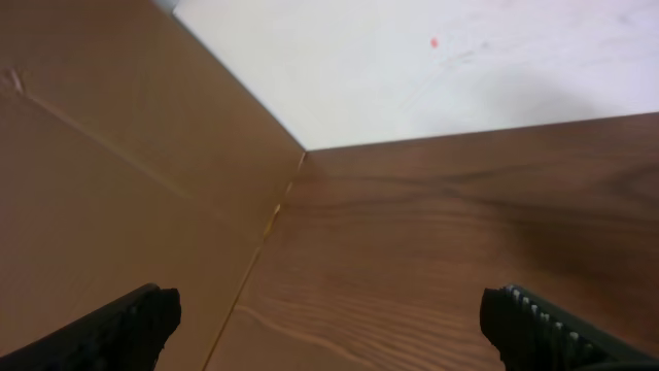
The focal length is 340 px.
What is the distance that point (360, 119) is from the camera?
0.576 metres

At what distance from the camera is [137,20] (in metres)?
0.478

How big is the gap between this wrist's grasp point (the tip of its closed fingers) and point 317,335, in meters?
0.404

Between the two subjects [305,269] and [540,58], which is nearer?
[540,58]

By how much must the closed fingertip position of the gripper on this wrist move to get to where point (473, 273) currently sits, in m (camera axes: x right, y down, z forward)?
(0.167, 0.070, 0.297)

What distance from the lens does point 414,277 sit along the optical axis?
0.428 meters

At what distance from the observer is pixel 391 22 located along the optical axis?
0.400 m

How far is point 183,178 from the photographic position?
529mm

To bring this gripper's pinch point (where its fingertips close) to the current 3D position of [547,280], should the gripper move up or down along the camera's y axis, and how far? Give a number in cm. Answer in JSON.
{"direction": "down", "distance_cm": 6.5}

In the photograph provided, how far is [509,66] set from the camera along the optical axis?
1.297ft

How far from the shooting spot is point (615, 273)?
318 millimetres

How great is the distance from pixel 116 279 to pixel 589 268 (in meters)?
0.570

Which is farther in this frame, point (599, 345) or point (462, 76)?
point (462, 76)

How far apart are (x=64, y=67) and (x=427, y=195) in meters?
0.508

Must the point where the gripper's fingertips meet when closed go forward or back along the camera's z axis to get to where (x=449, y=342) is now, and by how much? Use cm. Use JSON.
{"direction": "forward", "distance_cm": 26.8}

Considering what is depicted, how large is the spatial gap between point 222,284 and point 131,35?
0.411 metres

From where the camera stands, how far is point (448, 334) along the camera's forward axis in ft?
1.210

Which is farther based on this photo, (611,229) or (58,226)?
(58,226)

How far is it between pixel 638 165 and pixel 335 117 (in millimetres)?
418

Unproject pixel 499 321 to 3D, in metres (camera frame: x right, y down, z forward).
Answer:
(0.043, 0.035, 0.085)

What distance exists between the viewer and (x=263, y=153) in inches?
25.41

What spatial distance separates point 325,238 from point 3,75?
45.3 centimetres

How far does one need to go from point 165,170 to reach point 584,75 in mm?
564

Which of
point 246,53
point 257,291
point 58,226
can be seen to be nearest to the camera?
point 58,226

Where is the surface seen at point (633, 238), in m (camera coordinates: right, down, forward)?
(0.297, 0.052, 0.326)

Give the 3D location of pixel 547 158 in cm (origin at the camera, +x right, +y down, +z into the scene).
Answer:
(27.3, -3.5, 42.1)

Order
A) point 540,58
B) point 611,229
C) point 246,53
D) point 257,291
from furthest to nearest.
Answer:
point 257,291, point 246,53, point 540,58, point 611,229
